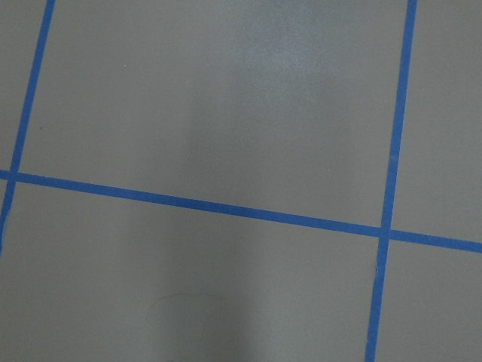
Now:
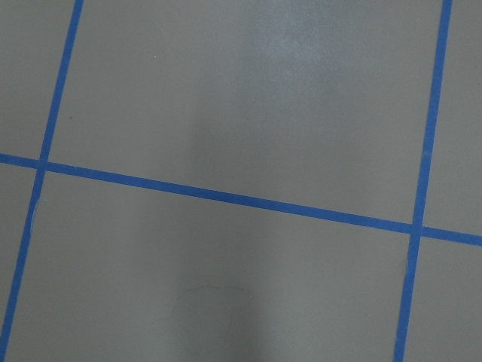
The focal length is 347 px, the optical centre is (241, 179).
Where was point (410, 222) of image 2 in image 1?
[379, 225]
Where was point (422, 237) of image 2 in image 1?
[390, 241]
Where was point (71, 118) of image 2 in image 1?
[41, 128]
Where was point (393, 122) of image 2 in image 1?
[361, 128]
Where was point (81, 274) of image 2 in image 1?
[54, 285]
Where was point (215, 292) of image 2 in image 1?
[188, 299]
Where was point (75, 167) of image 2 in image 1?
[46, 178]
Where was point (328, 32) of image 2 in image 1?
[296, 40]
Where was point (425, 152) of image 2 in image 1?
[392, 157]
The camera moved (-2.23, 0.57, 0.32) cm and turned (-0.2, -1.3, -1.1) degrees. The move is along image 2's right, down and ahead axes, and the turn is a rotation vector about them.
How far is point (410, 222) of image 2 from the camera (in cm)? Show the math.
Match in image 1: (379, 225)
Lens distortion: small
Corrected for the turn = (379, 225) rotated by (0.2, 1.3, 1.1) degrees = (387, 227)
Disparity in x = 387 - 410 = -23 px
Pixels from centre = 387 - 241 = 146 px
Depth = (focal length · move right - pixels from centre · move ahead) / disparity = (347 · (-2.23) - 146 · 0.32) / (-23) = (-773.81 - 46.72) / (-23) = -820.53 / (-23) = 35.7 cm
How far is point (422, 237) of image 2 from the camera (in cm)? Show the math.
Match in image 1: (390, 241)
Lens distortion: small
Corrected for the turn = (390, 241) rotated by (0.2, 1.3, 1.1) degrees = (398, 243)
Disparity in x = 398 - 422 = -24 px
Pixels from centre = 398 - 241 = 157 px
Depth = (focal length · move right - pixels from centre · move ahead) / disparity = (347 · (-2.23) - 157 · 0.32) / (-24) = (-773.81 - 50.24) / (-24) = -824.05 / (-24) = 34.3 cm
